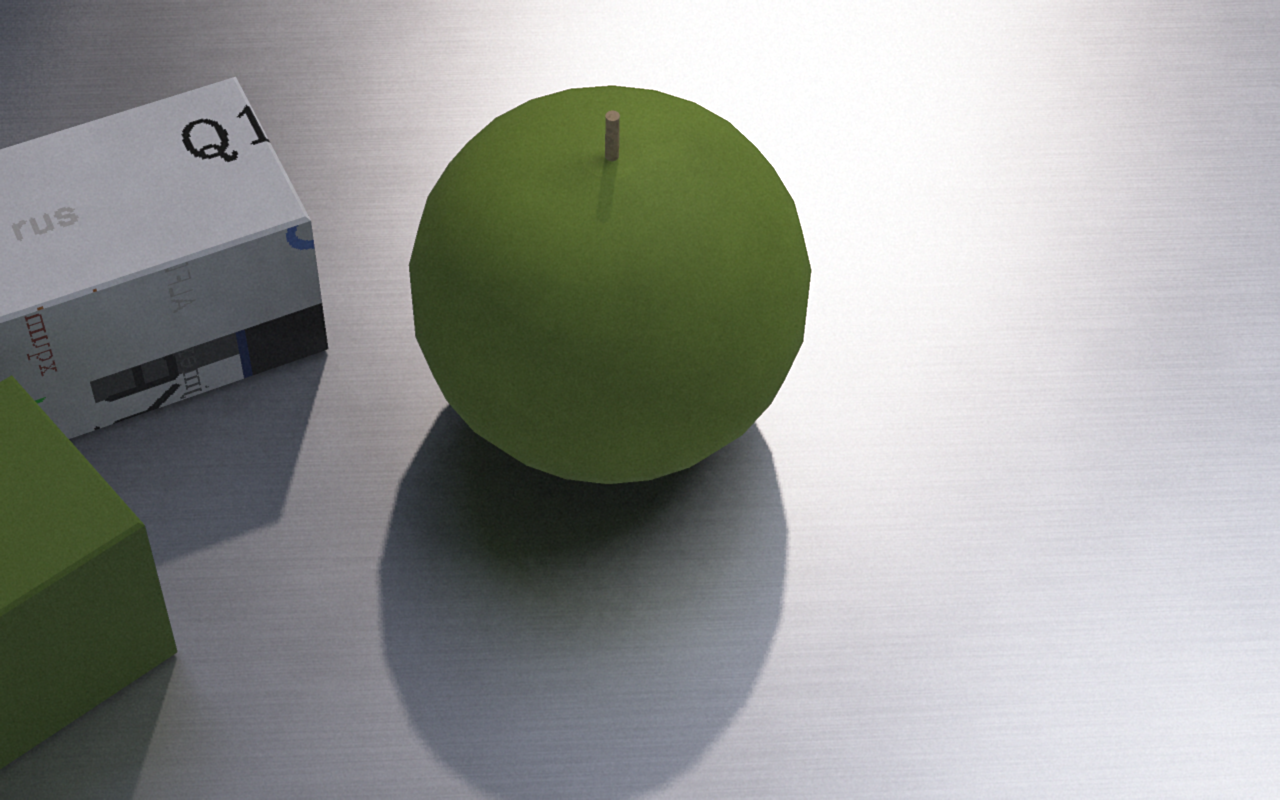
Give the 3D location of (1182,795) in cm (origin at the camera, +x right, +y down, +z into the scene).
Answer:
(9.7, 7.1, 42.5)

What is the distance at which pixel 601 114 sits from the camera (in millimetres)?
430

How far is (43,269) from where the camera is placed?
0.44 m

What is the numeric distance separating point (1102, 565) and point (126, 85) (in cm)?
23.8

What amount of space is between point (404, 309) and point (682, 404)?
9.0 centimetres

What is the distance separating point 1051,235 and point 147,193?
18.9 centimetres

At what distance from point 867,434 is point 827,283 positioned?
4.0 cm

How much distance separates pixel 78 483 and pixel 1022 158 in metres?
0.22

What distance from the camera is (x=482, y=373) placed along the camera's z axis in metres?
0.42

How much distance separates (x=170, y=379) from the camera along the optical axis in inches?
18.42

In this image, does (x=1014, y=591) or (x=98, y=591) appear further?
(x=1014, y=591)

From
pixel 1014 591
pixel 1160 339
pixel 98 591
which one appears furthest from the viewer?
pixel 1160 339

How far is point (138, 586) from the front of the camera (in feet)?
1.36

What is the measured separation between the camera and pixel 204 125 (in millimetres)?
465

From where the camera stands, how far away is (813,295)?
0.49 meters

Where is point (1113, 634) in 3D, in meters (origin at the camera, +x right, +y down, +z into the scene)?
(0.089, 0.044, 0.445)

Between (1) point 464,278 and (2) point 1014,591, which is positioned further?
(2) point 1014,591

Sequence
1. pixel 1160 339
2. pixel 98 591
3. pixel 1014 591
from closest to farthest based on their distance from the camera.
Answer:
1. pixel 98 591
2. pixel 1014 591
3. pixel 1160 339

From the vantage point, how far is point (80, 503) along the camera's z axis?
407 mm

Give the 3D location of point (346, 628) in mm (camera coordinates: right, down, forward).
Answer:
(-55, 43, 443)

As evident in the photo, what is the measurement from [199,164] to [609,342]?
0.322ft

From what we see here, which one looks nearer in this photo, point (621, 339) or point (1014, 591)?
point (621, 339)

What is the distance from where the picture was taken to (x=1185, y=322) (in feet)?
1.61
